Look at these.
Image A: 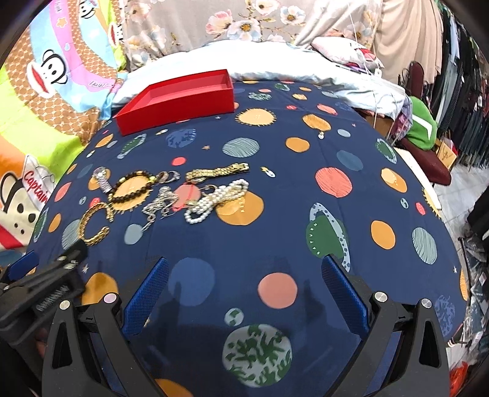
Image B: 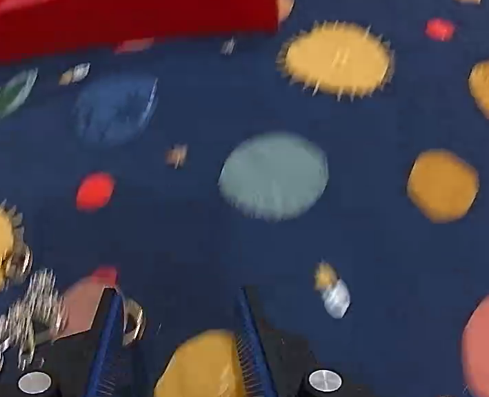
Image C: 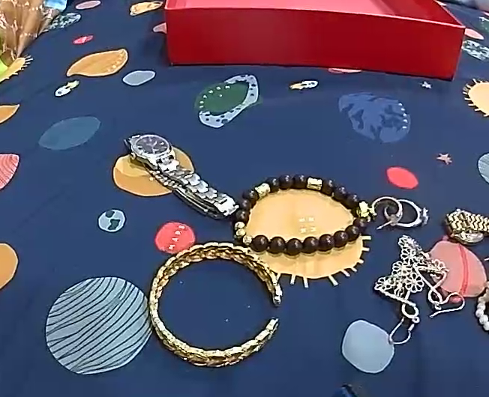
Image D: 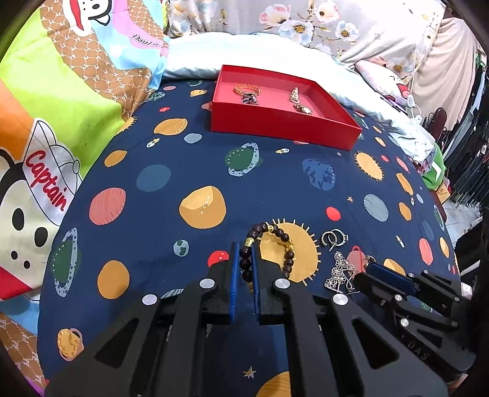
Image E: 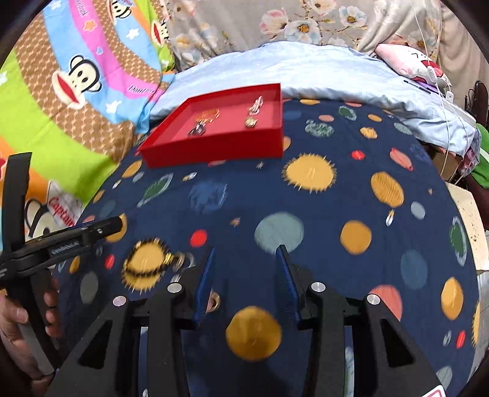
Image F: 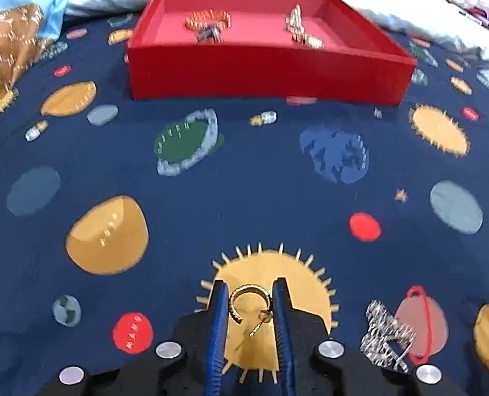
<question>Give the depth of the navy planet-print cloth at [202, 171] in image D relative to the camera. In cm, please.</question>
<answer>20.7 cm.</answer>
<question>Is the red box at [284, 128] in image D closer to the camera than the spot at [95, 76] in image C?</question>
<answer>Yes.</answer>
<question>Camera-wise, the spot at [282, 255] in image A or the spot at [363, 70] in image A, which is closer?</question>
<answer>The spot at [282, 255] in image A.</answer>
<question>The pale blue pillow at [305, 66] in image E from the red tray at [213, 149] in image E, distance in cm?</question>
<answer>56.6 cm.</answer>
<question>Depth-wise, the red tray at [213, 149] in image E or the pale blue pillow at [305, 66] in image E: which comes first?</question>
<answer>The red tray.</answer>
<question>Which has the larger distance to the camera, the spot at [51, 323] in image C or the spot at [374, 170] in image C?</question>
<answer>The spot at [374, 170] in image C.</answer>
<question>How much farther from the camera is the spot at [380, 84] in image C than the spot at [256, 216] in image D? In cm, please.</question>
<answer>16.1 cm.</answer>
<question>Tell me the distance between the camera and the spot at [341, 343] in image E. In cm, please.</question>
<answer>4.5 cm.</answer>
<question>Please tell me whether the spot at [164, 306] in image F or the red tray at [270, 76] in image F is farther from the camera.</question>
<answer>The red tray at [270, 76] in image F.</answer>
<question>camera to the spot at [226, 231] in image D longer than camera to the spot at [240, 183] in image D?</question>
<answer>No.</answer>
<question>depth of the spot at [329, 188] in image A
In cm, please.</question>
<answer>20.1 cm.</answer>
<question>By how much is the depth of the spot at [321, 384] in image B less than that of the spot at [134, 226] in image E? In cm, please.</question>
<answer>15.4 cm.</answer>
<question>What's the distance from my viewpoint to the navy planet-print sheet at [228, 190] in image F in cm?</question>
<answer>18.9 cm.</answer>
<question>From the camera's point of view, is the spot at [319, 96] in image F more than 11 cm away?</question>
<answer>Yes.</answer>
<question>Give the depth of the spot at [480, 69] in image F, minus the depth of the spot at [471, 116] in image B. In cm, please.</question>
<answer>27.7 cm.</answer>
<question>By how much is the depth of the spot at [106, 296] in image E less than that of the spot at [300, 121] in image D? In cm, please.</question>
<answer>7.5 cm.</answer>
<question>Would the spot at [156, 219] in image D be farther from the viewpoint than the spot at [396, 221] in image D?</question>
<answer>No.</answer>
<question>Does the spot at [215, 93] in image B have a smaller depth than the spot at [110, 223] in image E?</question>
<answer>No.</answer>
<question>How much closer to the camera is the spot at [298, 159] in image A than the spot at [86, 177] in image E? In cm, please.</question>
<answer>7.7 cm.</answer>
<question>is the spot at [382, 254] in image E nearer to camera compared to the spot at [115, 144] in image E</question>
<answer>Yes.</answer>
